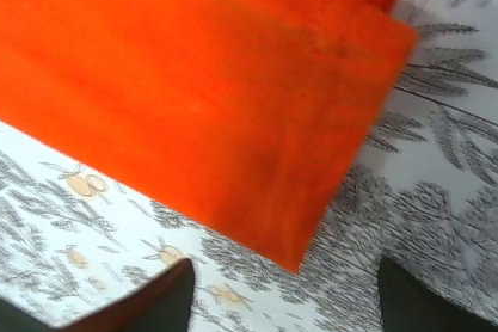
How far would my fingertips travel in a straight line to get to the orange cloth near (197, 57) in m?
0.068

